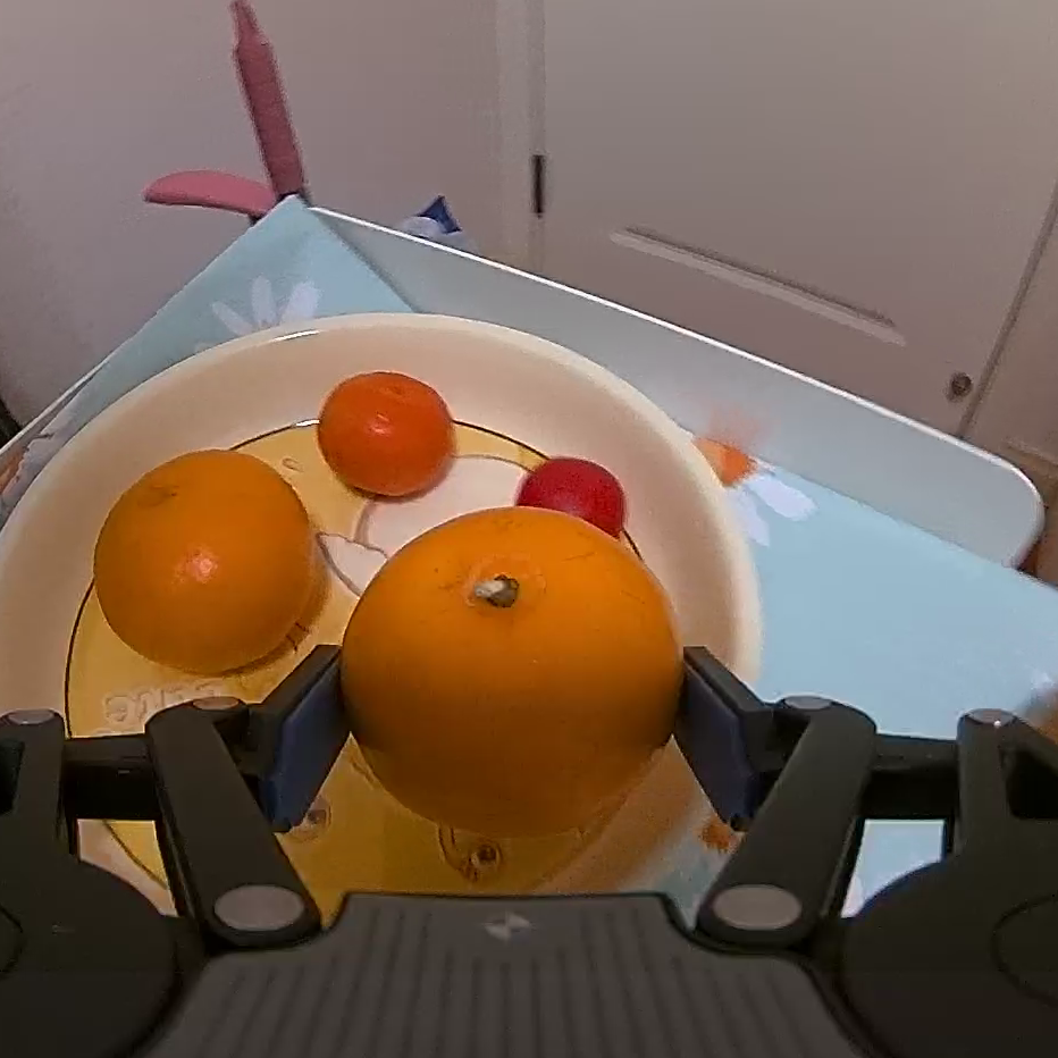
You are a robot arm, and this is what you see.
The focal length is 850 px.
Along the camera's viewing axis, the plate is 20.5 centimeters out.
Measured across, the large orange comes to 5.1 centimeters.
